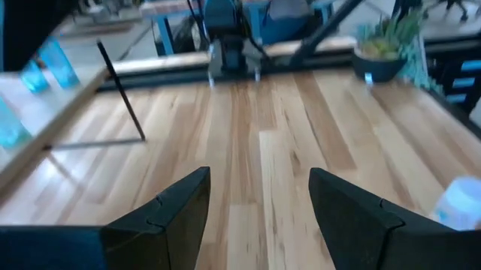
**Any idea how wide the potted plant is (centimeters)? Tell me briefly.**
8.2 centimeters

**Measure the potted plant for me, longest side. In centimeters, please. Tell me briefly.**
It's about 12.6 centimeters long.

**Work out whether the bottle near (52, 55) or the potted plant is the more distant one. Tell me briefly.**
The more distant is the potted plant.

